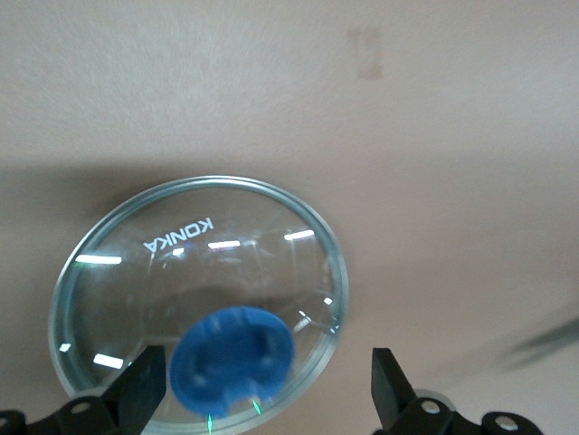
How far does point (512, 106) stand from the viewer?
0.26m

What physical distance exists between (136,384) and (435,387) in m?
0.27

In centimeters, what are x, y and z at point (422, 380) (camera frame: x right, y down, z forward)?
(10.9, 13.3, 29.2)

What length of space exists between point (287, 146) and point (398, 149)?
0.08 m

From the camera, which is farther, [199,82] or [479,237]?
[479,237]

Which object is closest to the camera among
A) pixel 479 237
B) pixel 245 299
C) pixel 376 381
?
pixel 376 381

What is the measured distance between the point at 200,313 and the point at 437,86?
209 millimetres

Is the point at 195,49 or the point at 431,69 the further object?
the point at 431,69

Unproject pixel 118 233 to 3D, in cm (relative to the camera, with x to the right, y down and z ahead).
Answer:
(-9.2, 0.6, 18.5)

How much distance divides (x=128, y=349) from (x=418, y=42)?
0.834 feet

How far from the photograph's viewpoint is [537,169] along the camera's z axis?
0.916ft

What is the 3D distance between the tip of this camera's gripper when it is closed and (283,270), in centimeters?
6.6

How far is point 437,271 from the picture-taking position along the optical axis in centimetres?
26.8

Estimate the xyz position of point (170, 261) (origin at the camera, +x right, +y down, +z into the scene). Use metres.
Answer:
(-0.069, 0.022, 0.197)

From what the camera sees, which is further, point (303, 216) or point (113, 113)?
point (303, 216)

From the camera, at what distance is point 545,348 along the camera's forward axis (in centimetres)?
34.1

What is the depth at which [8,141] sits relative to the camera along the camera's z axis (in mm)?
160

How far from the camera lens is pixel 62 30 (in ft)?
0.52

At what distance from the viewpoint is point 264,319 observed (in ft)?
0.58

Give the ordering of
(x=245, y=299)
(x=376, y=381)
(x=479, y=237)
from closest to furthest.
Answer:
(x=376, y=381)
(x=245, y=299)
(x=479, y=237)

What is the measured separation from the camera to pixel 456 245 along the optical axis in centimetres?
26.8

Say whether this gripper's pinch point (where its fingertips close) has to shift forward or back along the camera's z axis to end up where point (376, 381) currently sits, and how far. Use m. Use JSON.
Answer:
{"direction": "back", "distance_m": 0.024}

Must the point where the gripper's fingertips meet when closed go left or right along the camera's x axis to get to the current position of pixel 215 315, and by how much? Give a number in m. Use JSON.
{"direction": "left", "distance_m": 0.028}

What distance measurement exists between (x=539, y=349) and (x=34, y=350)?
0.41 metres

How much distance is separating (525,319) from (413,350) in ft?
0.41

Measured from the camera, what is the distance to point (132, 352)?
202 millimetres

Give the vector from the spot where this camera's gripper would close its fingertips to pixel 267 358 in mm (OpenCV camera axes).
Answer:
(-2, 7, 12)
